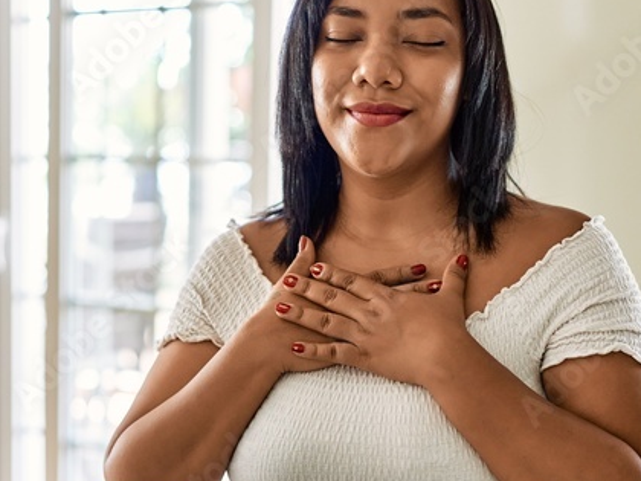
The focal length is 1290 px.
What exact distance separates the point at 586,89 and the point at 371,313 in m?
0.83

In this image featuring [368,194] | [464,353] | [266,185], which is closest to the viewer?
[464,353]

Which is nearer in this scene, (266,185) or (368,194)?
(368,194)

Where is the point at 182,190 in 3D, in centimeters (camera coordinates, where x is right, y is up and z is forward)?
(-34, 12, 313)

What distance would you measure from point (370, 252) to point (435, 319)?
0.23 metres

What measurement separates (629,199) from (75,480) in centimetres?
182

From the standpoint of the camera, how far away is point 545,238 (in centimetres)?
155

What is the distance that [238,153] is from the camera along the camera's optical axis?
119 inches

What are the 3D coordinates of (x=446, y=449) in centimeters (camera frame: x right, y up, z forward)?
(14, -23, 140)

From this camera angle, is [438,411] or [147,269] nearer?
[438,411]

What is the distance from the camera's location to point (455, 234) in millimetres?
1602

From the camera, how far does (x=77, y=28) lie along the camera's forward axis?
129 inches

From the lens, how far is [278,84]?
1.73 meters

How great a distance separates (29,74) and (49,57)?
0.15m

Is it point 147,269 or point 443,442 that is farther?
point 147,269

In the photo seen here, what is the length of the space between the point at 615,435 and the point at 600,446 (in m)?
0.06

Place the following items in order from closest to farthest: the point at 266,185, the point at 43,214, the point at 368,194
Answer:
1. the point at 368,194
2. the point at 266,185
3. the point at 43,214

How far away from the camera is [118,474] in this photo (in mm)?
1520

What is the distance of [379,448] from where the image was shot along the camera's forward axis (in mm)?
1418

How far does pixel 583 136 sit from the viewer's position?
2.12 metres

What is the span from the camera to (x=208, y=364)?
1505 millimetres

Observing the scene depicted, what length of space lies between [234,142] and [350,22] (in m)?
1.47

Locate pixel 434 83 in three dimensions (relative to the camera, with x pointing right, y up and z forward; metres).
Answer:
(0.13, 0.19, 1.56)
